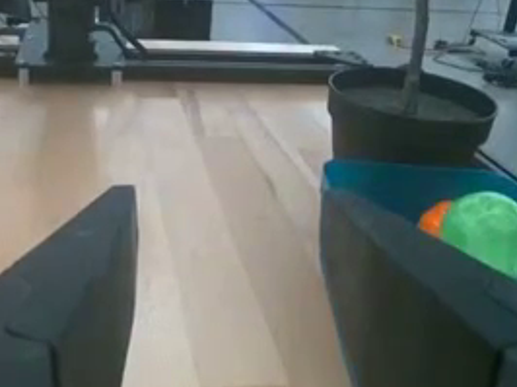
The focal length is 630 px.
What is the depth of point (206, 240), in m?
0.447
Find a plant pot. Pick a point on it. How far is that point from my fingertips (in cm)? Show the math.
Where the fingertips would meet: at (229, 232), depth ≈ 10.9 cm
Plant pot: at (436, 137), depth ≈ 41.6 cm
Forward = object depth - fingertip depth = 41.6 - 10.9 = 30.7 cm
Right of the fingertips ≈ 16.7 cm
Down from the fingertips ≈ -1.1 cm
Distance = √(forward² + right² + down²) = √(30.7² + 16.7² + (-1.1)²) = 35.0 cm
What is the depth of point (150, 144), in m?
0.599
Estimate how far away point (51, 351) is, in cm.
5.6
